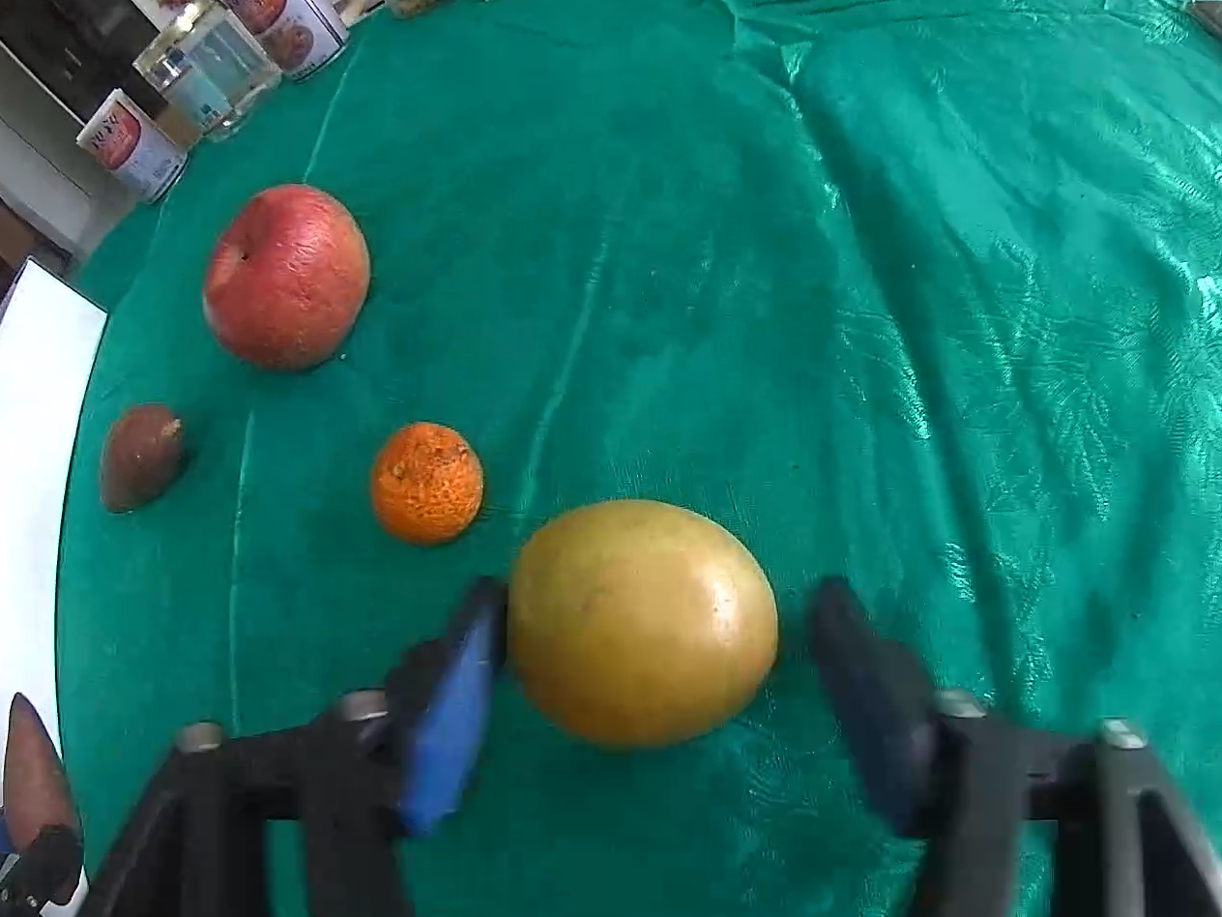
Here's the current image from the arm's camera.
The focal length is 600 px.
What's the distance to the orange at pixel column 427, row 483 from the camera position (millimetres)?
141 mm.

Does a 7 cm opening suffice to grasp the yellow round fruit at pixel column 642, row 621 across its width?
Yes.

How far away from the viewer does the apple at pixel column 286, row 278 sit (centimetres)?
16.2 cm.

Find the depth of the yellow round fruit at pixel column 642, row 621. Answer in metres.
0.092 m.

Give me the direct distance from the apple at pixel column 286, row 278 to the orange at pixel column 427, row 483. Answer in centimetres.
9.1 cm.

